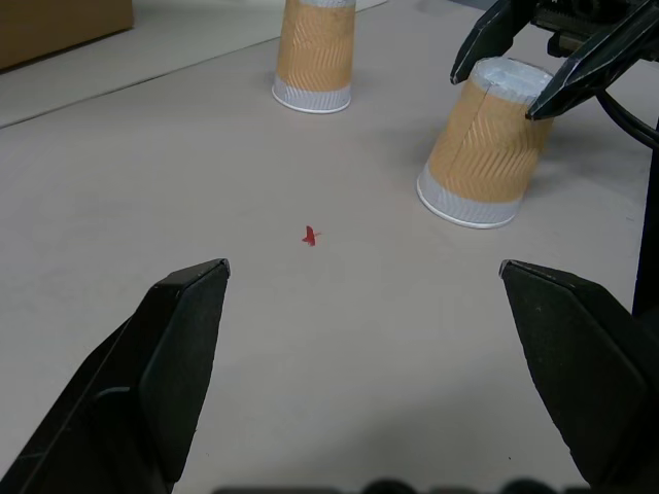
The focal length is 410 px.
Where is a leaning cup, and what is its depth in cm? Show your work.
Pixel: (484, 155)
Opposite edges: (453, 222), (530, 64)
Span in the image = √((530 - 453)² + (222 - 64)²) = 176 px
Physical span ≈ 9.7 cm
Distance from the camera = focal length · physical span / span in the image = 410 · 9.7 / 176 = 22.6 cm
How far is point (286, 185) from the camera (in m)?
0.26
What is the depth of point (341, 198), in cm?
25.4
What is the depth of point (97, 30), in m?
0.37
